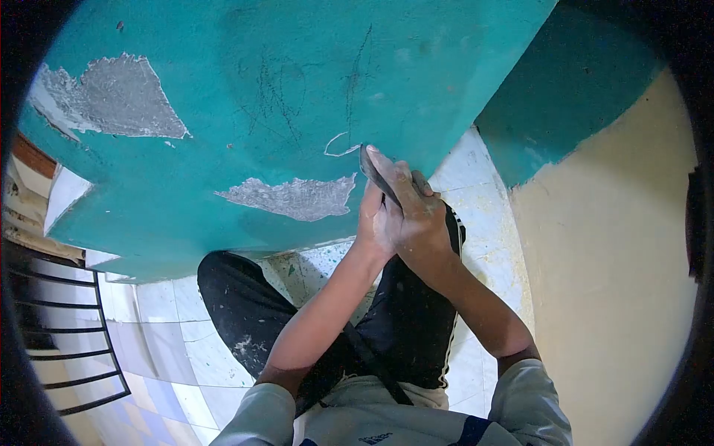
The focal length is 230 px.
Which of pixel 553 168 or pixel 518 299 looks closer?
pixel 553 168

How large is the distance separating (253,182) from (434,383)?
1.609 feet

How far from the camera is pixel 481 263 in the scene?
81.8cm

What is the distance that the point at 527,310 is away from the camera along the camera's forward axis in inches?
30.24

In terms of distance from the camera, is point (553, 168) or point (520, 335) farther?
point (553, 168)

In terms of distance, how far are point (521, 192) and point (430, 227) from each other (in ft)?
2.849

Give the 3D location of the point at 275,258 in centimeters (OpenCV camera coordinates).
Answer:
(-28.9, 12.0, 79.7)

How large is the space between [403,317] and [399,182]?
0.298 meters

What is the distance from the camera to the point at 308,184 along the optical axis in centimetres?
29.4

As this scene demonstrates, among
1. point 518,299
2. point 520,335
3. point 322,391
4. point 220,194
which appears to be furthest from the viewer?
point 518,299

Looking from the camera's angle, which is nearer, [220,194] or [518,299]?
[220,194]

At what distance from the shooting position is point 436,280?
0.264m

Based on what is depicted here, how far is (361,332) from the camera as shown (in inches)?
16.68

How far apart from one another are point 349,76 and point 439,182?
84.9cm

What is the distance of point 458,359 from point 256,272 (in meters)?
0.784

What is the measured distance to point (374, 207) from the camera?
0.263 m

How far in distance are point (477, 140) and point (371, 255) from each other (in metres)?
0.972

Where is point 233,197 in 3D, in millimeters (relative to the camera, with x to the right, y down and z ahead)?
(-152, -34, 258)

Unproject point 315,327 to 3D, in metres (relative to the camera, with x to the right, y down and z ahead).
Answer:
(-0.053, 0.142, 0.292)

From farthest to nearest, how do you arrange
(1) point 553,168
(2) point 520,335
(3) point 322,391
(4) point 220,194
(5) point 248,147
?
(1) point 553,168
(3) point 322,391
(2) point 520,335
(4) point 220,194
(5) point 248,147

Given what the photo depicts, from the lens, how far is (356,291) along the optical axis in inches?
12.09

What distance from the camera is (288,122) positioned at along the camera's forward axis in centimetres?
16.4

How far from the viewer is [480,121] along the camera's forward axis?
0.927m
